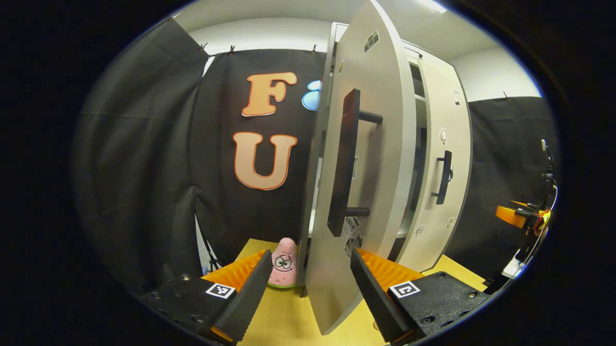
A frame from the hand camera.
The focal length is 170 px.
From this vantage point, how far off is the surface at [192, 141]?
About 64.2 cm.
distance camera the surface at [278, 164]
I'd say 77.1 cm.
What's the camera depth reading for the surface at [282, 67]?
I'd estimate 72.6 cm.
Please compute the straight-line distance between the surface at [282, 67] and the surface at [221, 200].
Straight line: 86.7 cm.
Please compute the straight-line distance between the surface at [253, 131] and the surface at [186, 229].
approx 63.7 cm
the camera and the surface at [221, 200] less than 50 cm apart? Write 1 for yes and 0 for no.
0
